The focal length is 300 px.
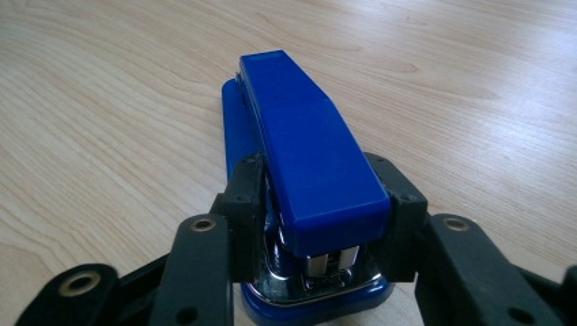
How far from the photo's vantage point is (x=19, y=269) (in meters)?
0.118

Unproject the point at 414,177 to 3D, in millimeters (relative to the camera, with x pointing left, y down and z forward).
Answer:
(-60, 7, 141)

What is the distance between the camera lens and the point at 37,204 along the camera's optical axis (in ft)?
0.450

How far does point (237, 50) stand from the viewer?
0.215m

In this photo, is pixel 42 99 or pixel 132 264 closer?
pixel 132 264

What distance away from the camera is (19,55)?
0.719 feet

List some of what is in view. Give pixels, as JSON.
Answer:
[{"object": "stapler", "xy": [306, 148]}]

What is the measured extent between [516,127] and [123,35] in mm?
277

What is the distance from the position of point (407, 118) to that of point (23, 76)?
25.3cm

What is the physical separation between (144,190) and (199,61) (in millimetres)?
108

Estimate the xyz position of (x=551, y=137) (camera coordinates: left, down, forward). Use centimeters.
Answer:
(-13.8, -1.3, 15.4)

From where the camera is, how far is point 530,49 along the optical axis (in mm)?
206

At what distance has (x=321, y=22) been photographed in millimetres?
238

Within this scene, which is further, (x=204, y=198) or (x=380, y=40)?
(x=380, y=40)

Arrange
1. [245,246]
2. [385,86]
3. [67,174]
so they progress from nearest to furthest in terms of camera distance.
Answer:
[245,246] → [67,174] → [385,86]

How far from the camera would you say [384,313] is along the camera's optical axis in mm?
103

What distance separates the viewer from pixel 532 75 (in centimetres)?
18.8

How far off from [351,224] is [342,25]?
207 millimetres
